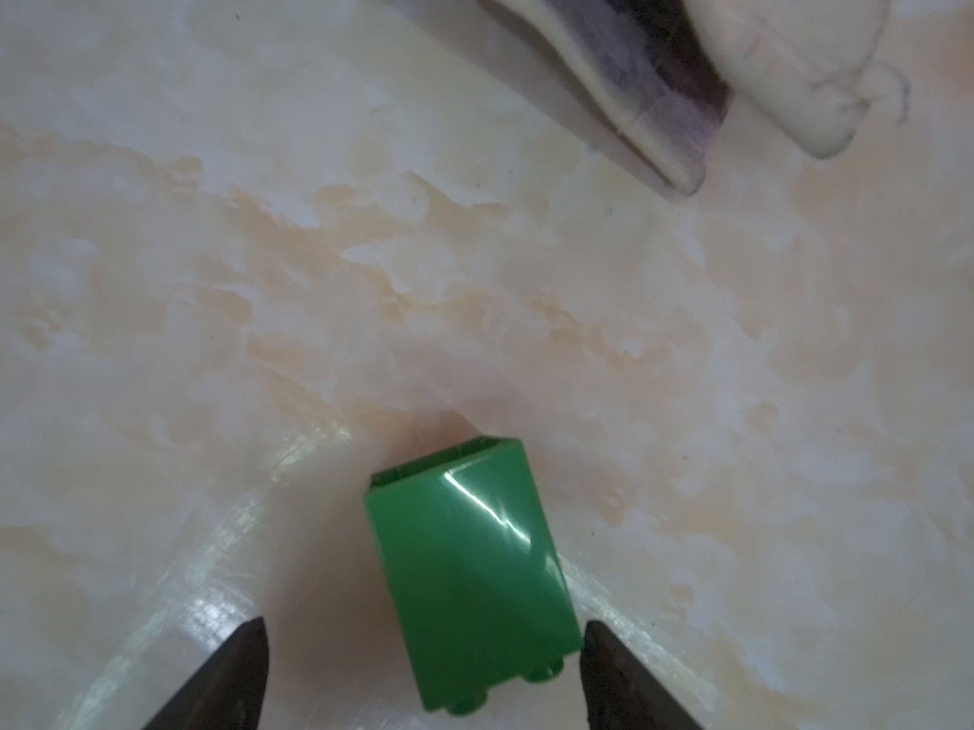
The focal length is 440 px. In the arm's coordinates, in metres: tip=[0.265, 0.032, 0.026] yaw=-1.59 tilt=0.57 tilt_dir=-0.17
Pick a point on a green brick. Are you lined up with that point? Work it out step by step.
Green brick: pixel (467, 570)
Where the gripper would land: (424, 639)
Offset right in the image ≈ 0.008 m
Offset up in the image ≈ 0.017 m
Image right, in the arm's axes = (cos(yaw), sin(yaw)) = (cos(-1.59), sin(-1.59)) = (-0.019, -1.000)
Image up, in the arm's axes = (-sin(yaw), cos(yaw)) = (1.000, -0.019)
Move = offset right × image right + offset up × image up = 0.008 × (-0.019, -1.000) + 0.017 × (1.000, -0.019) = (0.017, -0.008) m
Target = tip + move = (0.265, 0.032) + (0.017, -0.008) = (0.282, 0.024) m
Length of the move = √(0.017² + (-0.008)²) = 0.019 m
Lined up (within 0.02 m)? 0.019 < 0.02, so yes
